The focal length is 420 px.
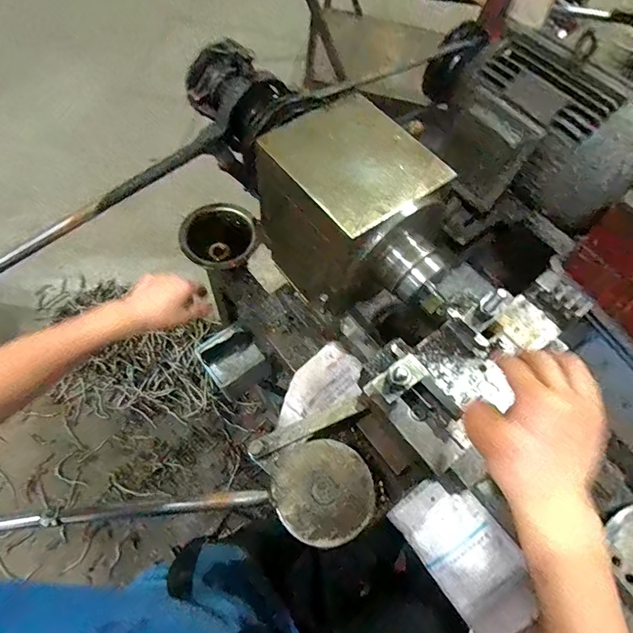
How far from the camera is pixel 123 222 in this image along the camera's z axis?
61.11 inches

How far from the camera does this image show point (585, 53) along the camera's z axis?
0.582 metres

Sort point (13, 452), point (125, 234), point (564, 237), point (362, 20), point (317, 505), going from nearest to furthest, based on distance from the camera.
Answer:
point (317, 505) → point (564, 237) → point (13, 452) → point (125, 234) → point (362, 20)

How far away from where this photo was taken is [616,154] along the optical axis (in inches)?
22.05

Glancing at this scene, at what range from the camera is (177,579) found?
486 mm

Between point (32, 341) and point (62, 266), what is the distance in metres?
1.274

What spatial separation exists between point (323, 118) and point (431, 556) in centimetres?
56.8

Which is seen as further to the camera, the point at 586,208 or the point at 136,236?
the point at 136,236

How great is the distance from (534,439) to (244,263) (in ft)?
1.864

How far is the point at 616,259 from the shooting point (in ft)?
1.828

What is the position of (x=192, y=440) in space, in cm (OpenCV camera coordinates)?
(-38.3, 38.3, 128.4)

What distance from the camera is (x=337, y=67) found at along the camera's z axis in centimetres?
184.3

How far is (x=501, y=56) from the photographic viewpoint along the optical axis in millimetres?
624

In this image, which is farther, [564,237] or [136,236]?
[136,236]

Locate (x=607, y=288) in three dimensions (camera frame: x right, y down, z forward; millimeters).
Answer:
(390, -38, 573)

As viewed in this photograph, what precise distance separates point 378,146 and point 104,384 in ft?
3.952

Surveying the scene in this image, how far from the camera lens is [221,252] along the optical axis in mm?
732

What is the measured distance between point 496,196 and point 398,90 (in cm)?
155.0

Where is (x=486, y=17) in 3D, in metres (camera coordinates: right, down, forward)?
(0.333, -0.590, 0.839)

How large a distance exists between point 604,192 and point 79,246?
155.0 cm

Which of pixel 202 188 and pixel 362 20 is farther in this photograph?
pixel 362 20

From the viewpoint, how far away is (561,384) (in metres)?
0.302

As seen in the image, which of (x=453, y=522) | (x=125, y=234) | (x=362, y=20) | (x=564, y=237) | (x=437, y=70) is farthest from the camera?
(x=362, y=20)
